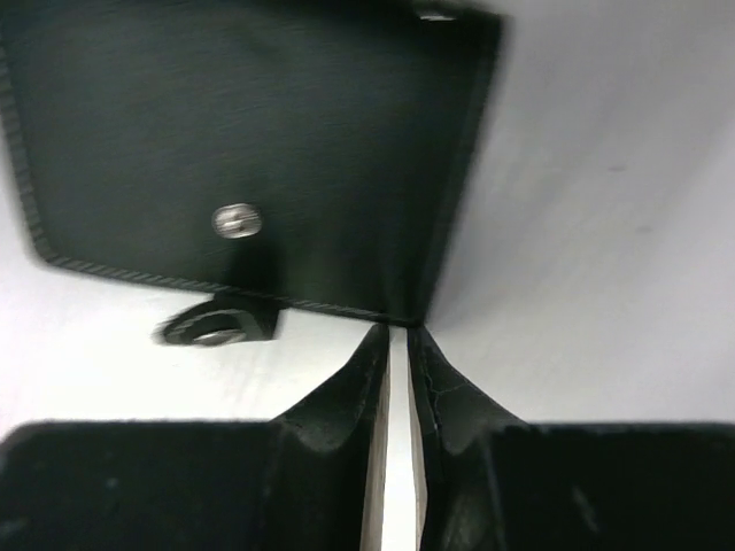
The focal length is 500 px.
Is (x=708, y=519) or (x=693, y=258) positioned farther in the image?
(x=693, y=258)

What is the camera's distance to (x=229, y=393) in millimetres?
165

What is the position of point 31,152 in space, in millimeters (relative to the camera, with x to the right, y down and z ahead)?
(-73, -27, 113)

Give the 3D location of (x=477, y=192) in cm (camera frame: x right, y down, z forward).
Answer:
(2.9, -2.2, 13.0)

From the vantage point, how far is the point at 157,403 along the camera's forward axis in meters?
0.17

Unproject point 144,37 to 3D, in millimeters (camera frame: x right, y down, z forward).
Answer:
(-43, -46, 99)

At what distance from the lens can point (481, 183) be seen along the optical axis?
0.13m

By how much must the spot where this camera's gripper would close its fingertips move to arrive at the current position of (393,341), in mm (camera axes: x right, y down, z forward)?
(-1, 3, 2)

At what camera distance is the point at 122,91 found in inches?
4.12

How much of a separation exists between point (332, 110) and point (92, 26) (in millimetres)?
48

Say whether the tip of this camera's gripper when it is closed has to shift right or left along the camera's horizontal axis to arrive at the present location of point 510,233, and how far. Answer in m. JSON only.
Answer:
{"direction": "right", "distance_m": 0.031}

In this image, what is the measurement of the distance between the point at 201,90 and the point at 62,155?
0.04 m

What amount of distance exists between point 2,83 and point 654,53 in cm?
14.2

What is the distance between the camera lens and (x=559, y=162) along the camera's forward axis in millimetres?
126

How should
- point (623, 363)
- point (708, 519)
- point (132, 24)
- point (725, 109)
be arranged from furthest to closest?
point (623, 363) → point (725, 109) → point (132, 24) → point (708, 519)

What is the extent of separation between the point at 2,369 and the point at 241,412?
0.07 m

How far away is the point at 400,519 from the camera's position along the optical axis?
0.19m

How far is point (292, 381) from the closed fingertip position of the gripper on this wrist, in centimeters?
3.9

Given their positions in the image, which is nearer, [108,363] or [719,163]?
[719,163]

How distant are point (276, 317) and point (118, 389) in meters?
0.07

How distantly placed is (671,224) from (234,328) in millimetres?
123

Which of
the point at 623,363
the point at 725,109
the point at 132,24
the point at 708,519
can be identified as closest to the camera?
the point at 708,519

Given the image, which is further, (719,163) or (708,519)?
(719,163)

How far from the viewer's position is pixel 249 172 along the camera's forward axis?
11.4cm

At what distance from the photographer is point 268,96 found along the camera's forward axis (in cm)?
10.4

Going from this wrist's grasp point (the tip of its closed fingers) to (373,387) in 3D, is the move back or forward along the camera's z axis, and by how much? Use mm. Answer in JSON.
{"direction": "back", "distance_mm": 46}

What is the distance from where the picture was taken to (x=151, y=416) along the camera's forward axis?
0.17 meters
